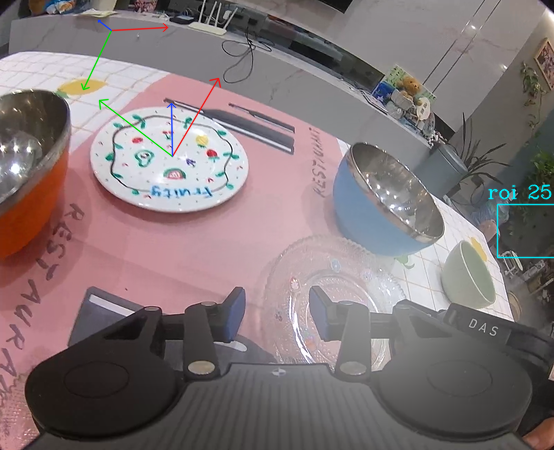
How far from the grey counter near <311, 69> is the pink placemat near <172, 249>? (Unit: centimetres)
132.4 centimetres

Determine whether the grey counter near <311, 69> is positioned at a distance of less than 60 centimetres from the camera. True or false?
False

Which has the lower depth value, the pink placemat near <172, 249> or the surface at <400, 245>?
The pink placemat near <172, 249>

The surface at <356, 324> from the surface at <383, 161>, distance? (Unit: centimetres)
22.0 centimetres

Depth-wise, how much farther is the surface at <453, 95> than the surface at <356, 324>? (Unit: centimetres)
115.1 centimetres

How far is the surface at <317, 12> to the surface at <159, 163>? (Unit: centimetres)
140.5 centimetres

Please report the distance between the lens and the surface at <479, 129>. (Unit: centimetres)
134.6 centimetres

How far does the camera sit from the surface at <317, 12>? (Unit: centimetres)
100.0 centimetres

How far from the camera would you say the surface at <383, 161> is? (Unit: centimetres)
25.5 centimetres

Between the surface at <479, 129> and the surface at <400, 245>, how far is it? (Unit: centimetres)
193.6 centimetres

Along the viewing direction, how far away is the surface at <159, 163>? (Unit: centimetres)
19.3 centimetres

